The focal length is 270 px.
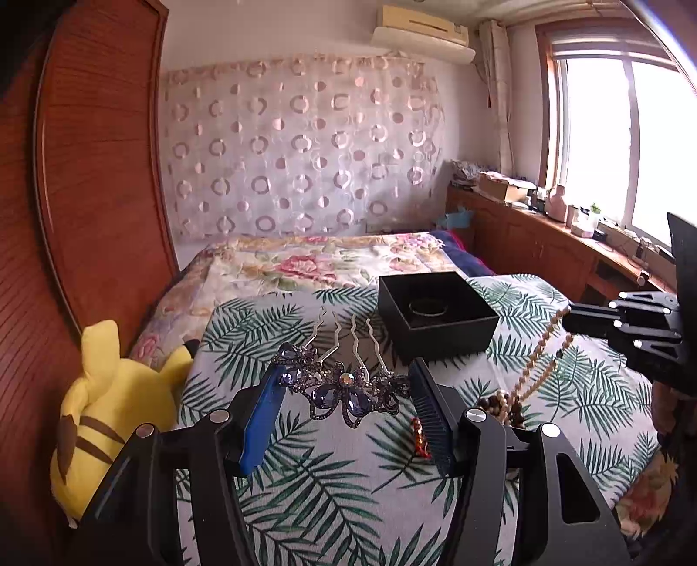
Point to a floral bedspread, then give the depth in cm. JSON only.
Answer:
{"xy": [327, 261], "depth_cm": 126.1}

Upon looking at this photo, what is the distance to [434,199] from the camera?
218.1cm

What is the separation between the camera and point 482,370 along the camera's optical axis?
0.972 feet

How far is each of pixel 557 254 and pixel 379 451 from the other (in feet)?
5.07

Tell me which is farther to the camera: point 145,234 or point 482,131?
point 482,131

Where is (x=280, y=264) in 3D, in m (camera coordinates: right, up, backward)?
(-0.317, 0.149, -1.230)

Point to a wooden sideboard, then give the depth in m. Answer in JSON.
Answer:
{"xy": [545, 244], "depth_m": 1.246}

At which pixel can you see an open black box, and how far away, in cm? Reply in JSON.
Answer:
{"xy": [436, 316], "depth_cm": 36.6}

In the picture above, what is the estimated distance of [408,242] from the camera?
146.3 cm

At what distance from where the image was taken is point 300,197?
2000 mm

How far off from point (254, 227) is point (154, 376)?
5.841 ft

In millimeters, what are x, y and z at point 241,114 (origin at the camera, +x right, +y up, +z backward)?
(-802, 1364, -1550)

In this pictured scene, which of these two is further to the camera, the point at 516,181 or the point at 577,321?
the point at 516,181

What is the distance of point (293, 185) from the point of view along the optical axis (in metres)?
1.94

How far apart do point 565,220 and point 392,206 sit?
4.588ft

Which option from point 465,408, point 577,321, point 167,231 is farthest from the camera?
point 167,231

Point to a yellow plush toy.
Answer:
(109,405)

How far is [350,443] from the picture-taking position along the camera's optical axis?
0.23 m

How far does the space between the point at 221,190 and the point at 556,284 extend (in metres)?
2.41

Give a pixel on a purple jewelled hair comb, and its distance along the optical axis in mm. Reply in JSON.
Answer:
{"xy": [344, 390], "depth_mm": 105}

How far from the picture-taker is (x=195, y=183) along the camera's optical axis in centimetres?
173.1

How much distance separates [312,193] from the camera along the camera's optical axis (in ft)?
6.57
